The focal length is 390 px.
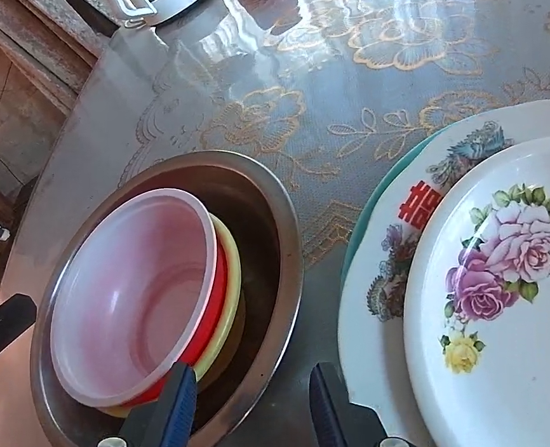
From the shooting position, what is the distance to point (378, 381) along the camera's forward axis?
0.122m

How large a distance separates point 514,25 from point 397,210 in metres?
0.226

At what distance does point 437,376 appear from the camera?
0.382ft

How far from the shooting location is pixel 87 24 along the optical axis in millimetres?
888

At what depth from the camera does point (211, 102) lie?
1.148 feet

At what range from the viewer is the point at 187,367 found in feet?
0.350

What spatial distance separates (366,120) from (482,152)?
10.3 centimetres

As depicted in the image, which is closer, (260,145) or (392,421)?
(392,421)

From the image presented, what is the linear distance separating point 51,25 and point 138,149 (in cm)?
88.9

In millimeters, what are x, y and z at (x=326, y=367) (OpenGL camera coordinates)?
(15, -41, -106)

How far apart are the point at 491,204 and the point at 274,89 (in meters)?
0.217

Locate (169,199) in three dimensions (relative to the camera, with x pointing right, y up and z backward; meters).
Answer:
(-0.053, 0.013, -0.192)

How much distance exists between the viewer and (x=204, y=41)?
0.451 metres

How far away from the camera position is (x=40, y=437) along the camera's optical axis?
8.70 inches

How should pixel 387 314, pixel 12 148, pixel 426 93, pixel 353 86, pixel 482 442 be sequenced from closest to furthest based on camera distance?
pixel 482 442 < pixel 387 314 < pixel 426 93 < pixel 353 86 < pixel 12 148

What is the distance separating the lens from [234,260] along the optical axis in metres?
0.162

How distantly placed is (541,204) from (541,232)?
13 mm

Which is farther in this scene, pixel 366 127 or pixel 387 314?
pixel 366 127

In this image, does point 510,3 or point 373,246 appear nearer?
point 373,246

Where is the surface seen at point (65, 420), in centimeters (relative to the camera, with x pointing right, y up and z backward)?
(-10.6, -9.8, -15.8)

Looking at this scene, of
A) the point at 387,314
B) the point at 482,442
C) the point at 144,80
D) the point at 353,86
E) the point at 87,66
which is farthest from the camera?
the point at 87,66

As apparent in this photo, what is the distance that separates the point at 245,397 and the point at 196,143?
9.54 inches

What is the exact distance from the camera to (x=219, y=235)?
16.7cm
